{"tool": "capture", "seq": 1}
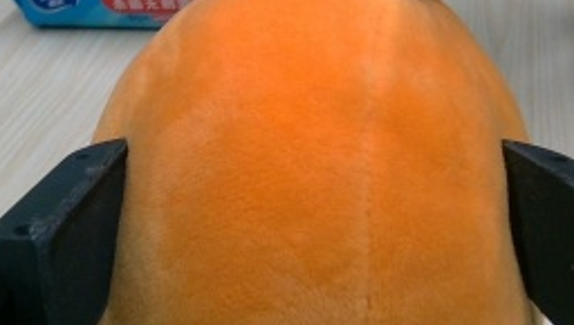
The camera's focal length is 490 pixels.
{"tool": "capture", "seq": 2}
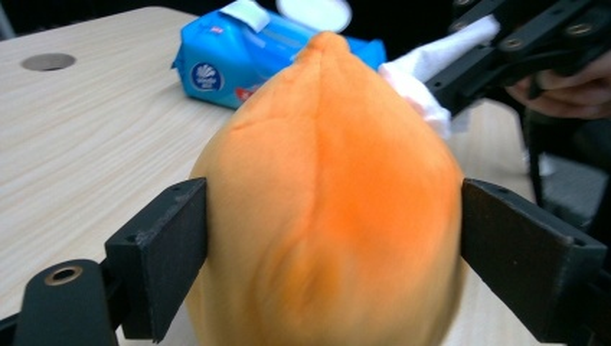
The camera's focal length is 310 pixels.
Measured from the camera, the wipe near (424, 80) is 13.5 centimeters away.
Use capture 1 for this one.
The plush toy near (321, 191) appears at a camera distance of 7.1 centimeters.
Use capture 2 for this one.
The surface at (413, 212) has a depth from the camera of 8.0 centimeters.
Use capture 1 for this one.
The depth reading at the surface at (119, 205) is 8.2 centimeters.
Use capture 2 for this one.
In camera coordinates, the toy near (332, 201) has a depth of 7.7 centimeters.
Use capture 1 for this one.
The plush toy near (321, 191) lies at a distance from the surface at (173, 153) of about 2.5 centimeters.
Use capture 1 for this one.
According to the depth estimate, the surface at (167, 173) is 7.7 centimeters from the camera.
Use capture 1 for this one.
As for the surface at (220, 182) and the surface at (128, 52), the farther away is the surface at (128, 52).
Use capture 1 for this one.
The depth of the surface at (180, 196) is 7.5 centimeters.
